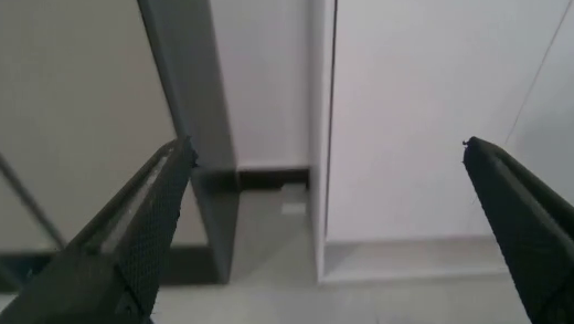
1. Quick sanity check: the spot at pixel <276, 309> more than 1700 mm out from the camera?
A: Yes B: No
B: No
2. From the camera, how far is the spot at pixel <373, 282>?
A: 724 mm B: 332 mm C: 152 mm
A: 724 mm
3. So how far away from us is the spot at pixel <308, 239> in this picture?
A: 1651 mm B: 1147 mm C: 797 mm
C: 797 mm
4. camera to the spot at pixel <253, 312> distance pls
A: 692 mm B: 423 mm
A: 692 mm
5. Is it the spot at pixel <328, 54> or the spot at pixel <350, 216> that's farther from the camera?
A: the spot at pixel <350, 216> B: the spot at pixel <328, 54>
A: the spot at pixel <350, 216>
